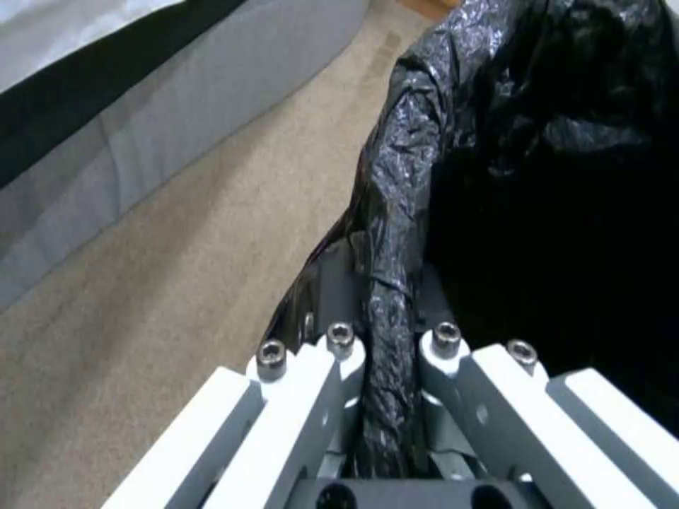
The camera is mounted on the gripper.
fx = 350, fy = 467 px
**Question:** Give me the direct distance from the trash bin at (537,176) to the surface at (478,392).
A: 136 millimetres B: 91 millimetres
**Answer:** A

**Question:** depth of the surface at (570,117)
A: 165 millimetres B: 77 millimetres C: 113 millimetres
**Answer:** A

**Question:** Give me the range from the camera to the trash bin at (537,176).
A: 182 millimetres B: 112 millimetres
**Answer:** A

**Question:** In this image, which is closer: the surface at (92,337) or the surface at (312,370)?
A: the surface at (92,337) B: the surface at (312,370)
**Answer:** B

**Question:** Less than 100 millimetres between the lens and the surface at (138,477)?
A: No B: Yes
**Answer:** B

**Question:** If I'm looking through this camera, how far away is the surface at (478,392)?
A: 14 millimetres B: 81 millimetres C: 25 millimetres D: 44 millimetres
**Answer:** B

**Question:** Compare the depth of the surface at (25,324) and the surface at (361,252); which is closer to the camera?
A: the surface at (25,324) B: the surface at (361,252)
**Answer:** B

